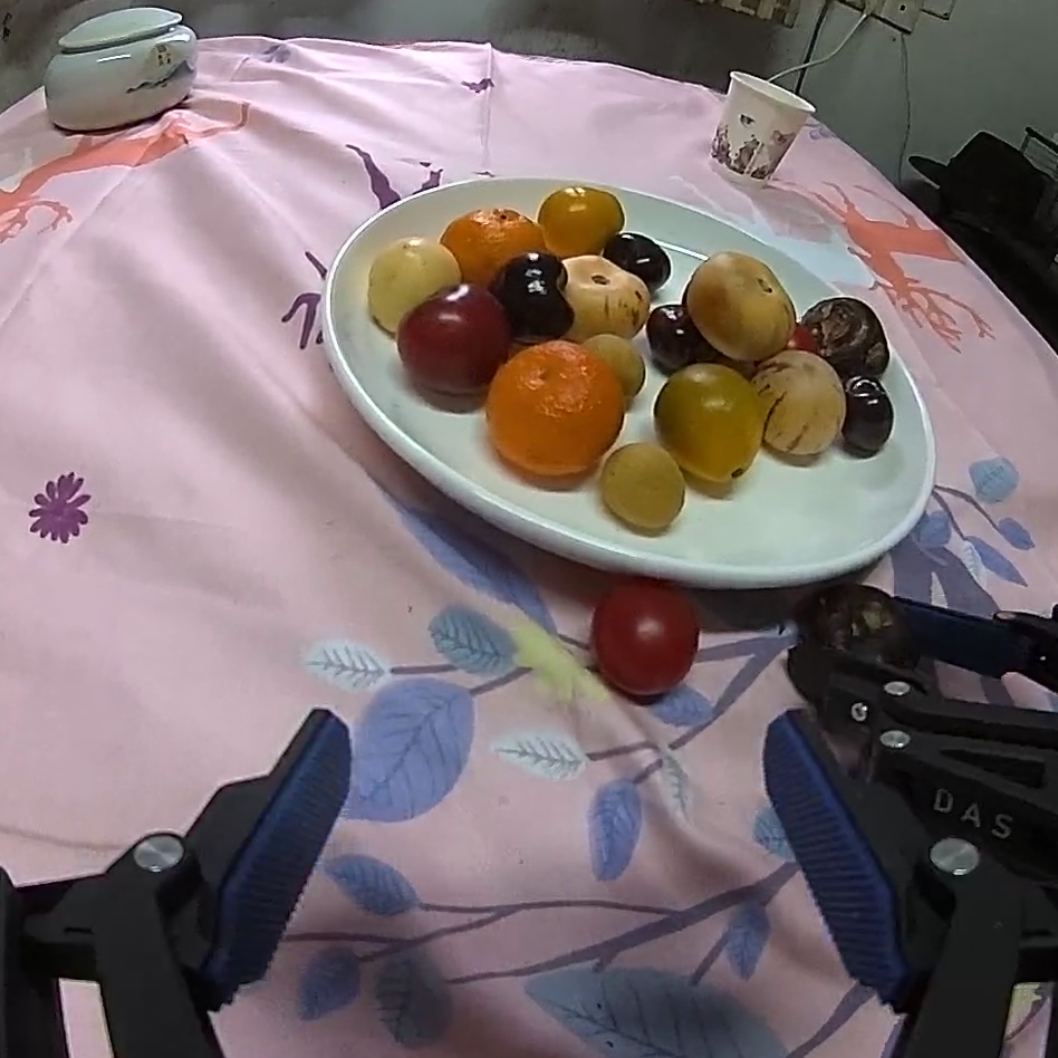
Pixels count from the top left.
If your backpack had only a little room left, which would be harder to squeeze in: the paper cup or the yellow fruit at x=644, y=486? The paper cup.
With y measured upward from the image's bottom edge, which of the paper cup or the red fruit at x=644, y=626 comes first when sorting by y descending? The paper cup.
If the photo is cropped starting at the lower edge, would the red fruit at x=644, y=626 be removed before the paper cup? Yes.
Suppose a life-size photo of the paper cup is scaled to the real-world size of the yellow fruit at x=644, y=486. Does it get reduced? Yes.
